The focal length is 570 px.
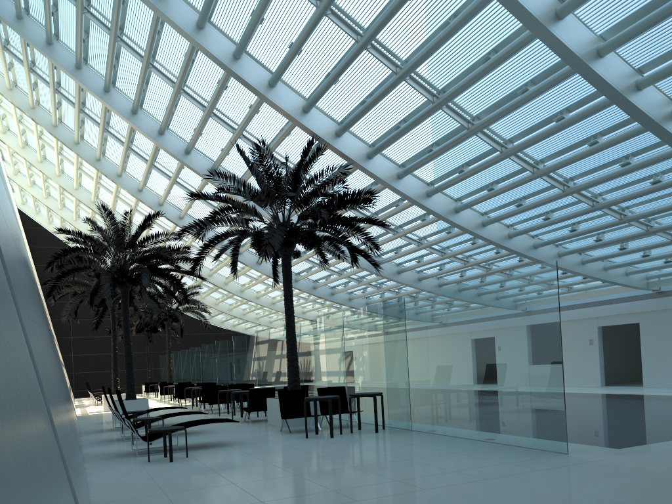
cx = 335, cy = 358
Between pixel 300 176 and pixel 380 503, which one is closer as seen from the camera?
pixel 380 503

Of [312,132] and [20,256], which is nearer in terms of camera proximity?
[20,256]

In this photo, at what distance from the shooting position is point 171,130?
60.5ft

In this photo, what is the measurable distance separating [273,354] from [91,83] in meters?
9.93

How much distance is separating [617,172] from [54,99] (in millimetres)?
18681

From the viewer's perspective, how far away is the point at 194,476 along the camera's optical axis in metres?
7.62

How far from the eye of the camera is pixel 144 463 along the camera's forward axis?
8.97 metres

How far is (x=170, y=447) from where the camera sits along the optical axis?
29.4 feet

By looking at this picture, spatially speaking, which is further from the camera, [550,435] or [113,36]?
[113,36]

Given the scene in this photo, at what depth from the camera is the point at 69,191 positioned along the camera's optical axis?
28.1m

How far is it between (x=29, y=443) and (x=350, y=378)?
11649 millimetres

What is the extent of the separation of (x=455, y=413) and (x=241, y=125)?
33.5ft

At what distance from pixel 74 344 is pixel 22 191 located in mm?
10325

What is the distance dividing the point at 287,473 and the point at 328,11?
8.65m

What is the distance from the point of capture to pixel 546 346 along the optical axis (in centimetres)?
803

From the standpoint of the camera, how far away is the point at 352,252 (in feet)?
42.7

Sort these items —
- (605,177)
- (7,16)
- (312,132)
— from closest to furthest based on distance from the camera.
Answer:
(605,177)
(312,132)
(7,16)

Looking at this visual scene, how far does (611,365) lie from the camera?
76.0 ft

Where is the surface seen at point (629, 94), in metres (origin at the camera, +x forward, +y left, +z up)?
(9.41, -4.83, 4.34)

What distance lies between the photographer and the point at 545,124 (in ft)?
38.1

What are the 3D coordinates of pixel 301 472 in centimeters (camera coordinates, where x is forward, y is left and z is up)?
(753, 45, -150)

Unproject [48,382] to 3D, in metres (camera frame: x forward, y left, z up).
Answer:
(4.91, 2.47, -0.21)

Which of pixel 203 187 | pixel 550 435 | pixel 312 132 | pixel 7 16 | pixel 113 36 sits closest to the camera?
pixel 550 435
